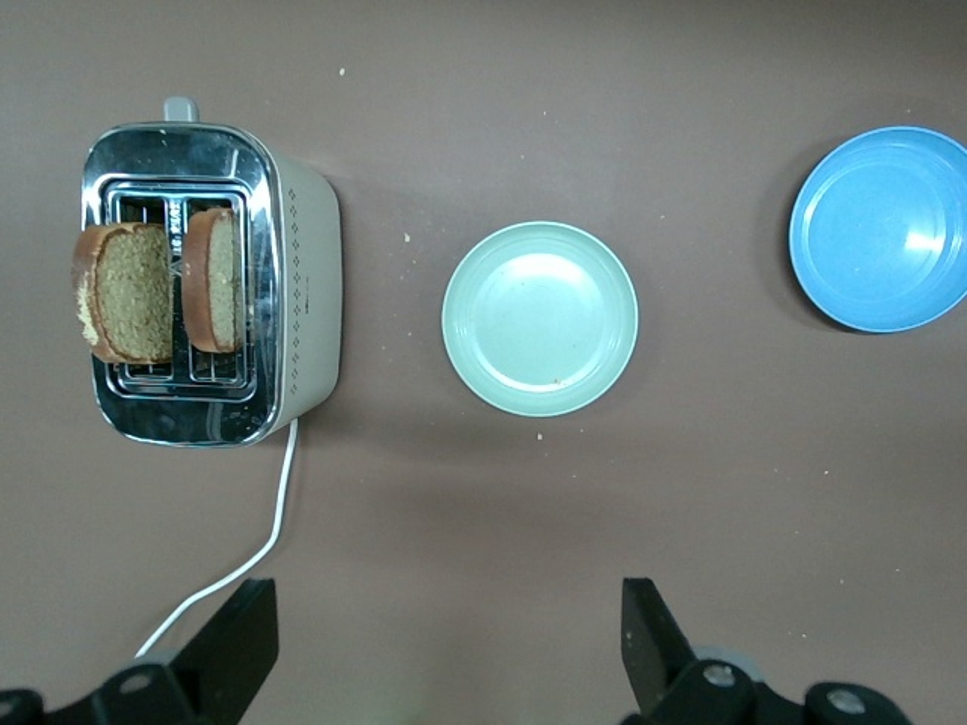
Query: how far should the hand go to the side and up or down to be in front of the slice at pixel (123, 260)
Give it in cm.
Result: Left: 25.5 centimetres, up: 11.8 centimetres.
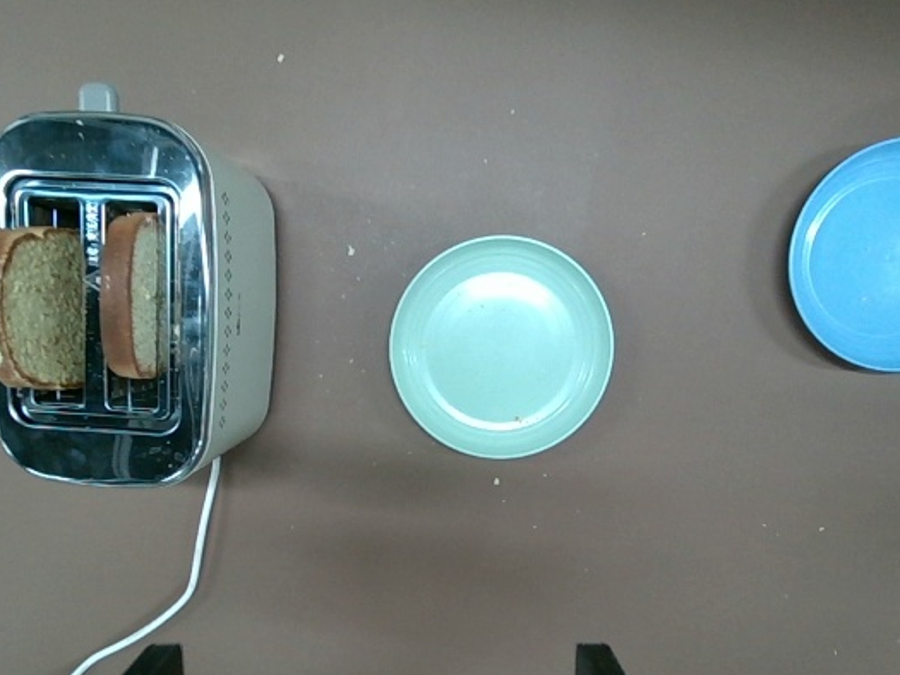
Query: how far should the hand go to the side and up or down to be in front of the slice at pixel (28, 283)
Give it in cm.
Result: Left: 23.8 centimetres, up: 11.7 centimetres.
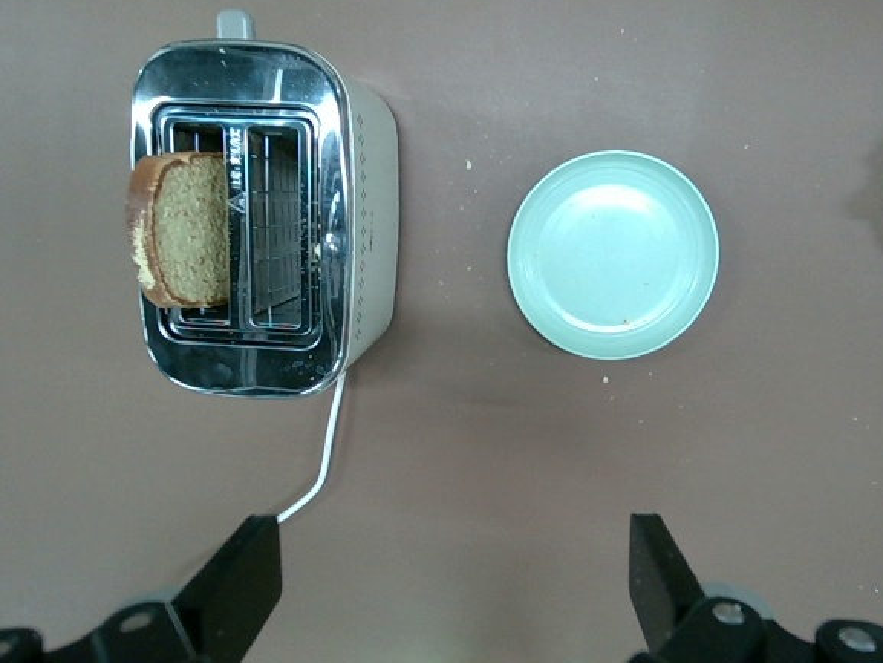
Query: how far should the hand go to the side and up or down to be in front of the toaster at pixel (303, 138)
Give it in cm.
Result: Left: 11.7 centimetres, up: 15.0 centimetres.
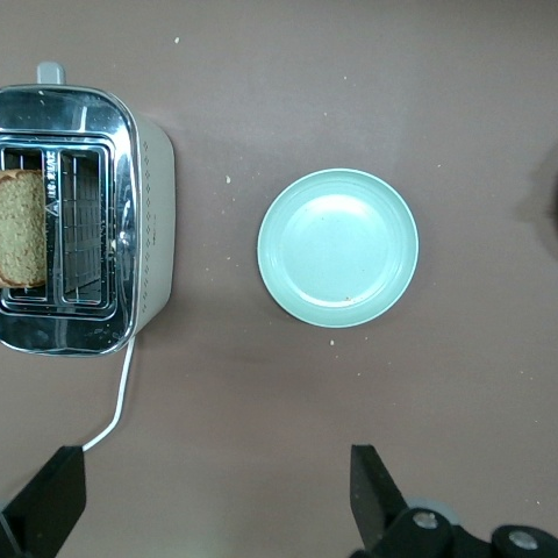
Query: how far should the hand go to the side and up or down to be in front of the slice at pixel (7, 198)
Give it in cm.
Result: Left: 19.4 centimetres, up: 11.6 centimetres.
